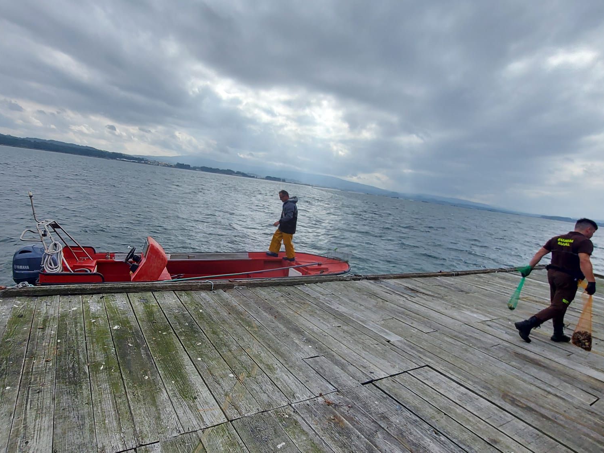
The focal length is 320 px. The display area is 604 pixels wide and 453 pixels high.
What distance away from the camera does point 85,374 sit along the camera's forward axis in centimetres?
245

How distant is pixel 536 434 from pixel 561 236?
313 cm

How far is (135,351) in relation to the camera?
286 centimetres

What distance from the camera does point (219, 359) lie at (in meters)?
3.00

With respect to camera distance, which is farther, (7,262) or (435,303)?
(7,262)

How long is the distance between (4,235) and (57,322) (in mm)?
14955

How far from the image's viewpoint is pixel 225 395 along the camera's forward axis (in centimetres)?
253

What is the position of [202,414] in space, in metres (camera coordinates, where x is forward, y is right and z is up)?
(2.29, -0.75, -1.40)

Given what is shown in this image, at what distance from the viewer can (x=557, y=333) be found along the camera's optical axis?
15.8ft

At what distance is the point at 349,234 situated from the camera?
26.8 meters

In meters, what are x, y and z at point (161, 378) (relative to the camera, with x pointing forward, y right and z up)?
(2.58, -1.20, -1.29)

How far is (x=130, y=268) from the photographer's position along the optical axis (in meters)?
6.63

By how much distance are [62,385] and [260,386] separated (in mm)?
1569

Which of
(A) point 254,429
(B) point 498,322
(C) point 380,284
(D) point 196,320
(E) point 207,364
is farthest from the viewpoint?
(C) point 380,284

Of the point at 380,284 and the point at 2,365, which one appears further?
the point at 380,284

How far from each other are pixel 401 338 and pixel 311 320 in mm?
1131

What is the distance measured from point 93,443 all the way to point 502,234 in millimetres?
59899

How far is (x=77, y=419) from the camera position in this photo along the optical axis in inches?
79.7

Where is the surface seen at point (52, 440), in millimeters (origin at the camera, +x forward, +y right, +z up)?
(1844, -1581, -1359)

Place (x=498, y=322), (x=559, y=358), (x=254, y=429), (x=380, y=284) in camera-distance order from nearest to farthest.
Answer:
(x=254, y=429) → (x=559, y=358) → (x=498, y=322) → (x=380, y=284)

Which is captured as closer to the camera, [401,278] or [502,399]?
[502,399]

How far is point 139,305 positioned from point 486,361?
418cm

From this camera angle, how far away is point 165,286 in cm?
440
